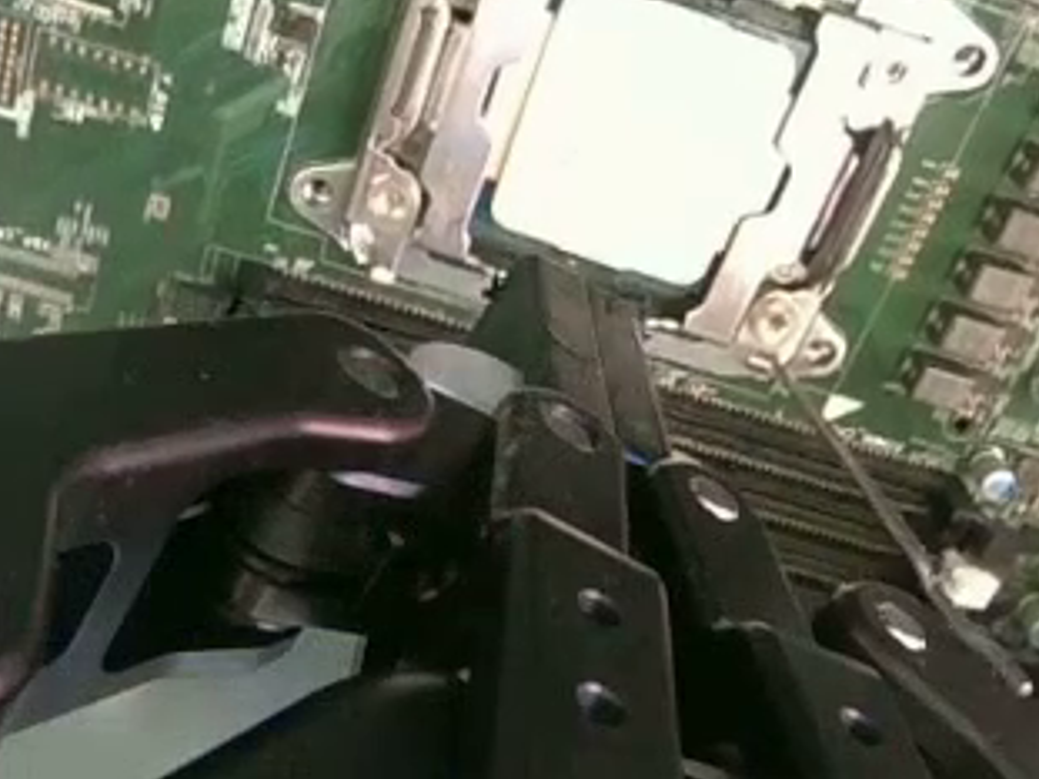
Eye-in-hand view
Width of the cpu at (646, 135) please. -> 4.4 centimetres.
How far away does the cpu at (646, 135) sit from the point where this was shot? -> 21.5 centimetres.
